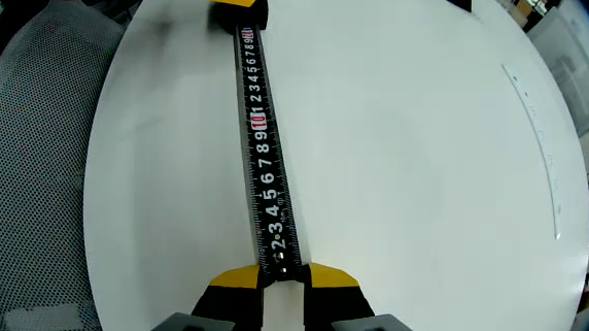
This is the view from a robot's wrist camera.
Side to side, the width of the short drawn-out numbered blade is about 2.2 cm.
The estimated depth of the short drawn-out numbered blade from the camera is 11.7 cm.
